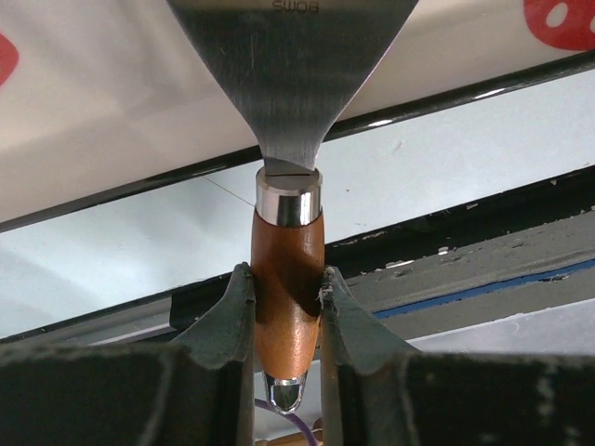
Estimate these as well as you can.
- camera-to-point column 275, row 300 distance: 5.0 inches
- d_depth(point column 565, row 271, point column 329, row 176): 3.1 inches
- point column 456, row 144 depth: 6.1 inches
